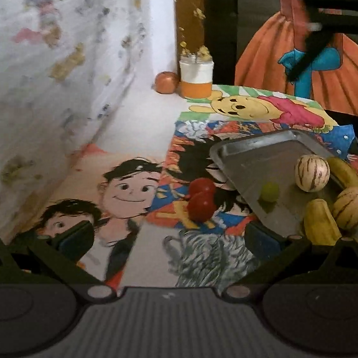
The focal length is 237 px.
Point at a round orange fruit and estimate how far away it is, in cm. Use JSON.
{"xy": [166, 82], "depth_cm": 59.1}
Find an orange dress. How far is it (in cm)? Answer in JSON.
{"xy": [342, 72], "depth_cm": 66.8}
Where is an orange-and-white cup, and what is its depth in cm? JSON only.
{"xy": [196, 79], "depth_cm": 54.1}
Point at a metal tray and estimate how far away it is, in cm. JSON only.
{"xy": [256, 152], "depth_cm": 36.7}
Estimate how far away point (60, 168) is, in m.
0.27
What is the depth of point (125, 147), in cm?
39.4
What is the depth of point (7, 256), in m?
0.07
